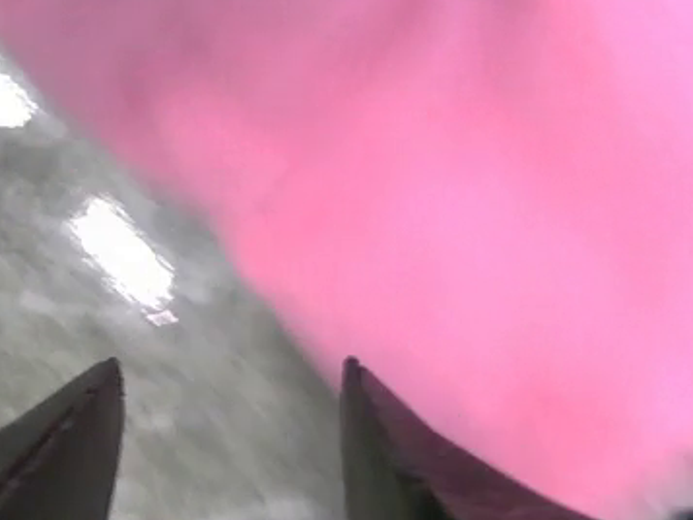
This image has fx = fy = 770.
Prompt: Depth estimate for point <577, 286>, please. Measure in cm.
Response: 20.8 centimetres

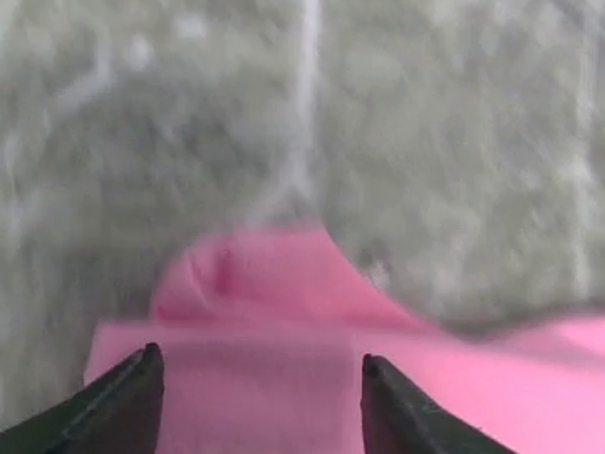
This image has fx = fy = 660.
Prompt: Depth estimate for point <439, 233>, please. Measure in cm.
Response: 21.1 centimetres

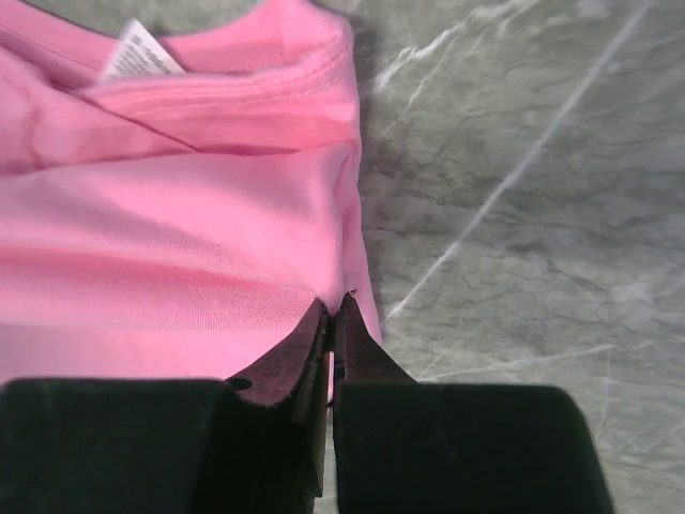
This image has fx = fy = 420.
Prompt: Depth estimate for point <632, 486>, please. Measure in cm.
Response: 22.8 centimetres

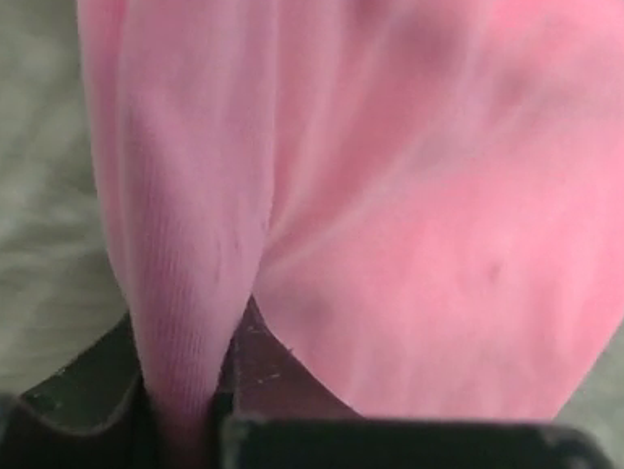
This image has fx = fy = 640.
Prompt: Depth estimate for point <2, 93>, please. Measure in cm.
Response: 13.9 centimetres

